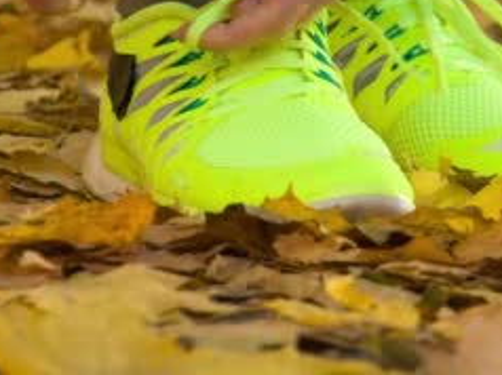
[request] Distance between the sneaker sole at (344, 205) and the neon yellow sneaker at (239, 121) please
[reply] 0.3 feet.
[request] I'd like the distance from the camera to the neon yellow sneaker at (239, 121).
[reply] 5.1 feet.
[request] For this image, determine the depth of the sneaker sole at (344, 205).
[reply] 4.9 feet.
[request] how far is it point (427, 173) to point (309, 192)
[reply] 0.4 feet.
